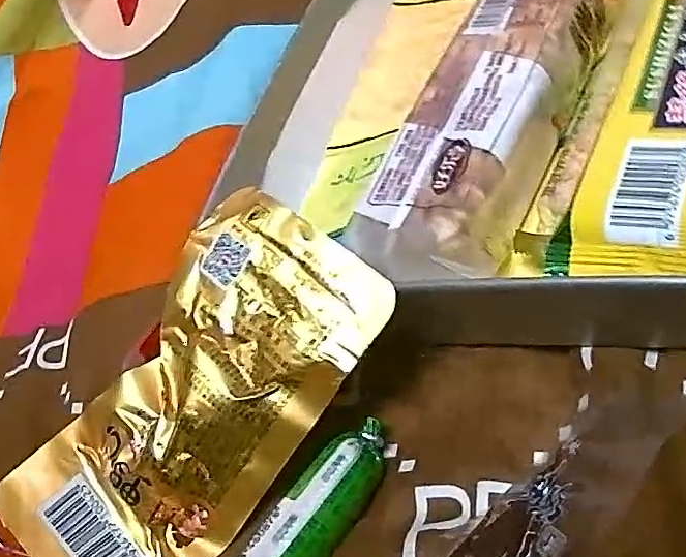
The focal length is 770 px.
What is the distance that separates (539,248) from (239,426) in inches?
3.56

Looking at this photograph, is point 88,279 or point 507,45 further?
point 88,279

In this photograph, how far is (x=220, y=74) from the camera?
1.168 feet

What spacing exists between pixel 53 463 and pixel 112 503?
0.076ft

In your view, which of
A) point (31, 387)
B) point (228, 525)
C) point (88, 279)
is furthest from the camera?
point (88, 279)

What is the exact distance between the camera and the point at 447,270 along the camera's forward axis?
0.631 ft

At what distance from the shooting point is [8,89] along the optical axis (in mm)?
420

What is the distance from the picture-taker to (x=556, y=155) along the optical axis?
0.678 feet

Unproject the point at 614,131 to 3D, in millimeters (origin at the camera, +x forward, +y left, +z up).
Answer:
(178, -64, 38)

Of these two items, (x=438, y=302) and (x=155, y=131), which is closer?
(x=438, y=302)

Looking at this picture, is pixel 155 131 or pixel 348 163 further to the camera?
pixel 155 131

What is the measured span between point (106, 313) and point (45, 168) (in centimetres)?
12.6

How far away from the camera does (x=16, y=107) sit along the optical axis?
0.415 m

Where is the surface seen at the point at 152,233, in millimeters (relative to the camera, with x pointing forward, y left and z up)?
(316, 79, 21)

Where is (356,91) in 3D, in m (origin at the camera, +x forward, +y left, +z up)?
(0.318, -0.004, 0.079)

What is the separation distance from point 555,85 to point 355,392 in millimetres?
106

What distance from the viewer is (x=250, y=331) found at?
0.199m

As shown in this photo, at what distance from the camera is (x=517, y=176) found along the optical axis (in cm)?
20.2

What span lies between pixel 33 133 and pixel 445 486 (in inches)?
12.75

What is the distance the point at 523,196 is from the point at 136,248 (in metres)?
0.175

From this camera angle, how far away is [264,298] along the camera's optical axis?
199mm

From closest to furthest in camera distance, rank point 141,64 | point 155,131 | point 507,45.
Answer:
point 507,45, point 155,131, point 141,64

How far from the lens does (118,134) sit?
1.241 ft
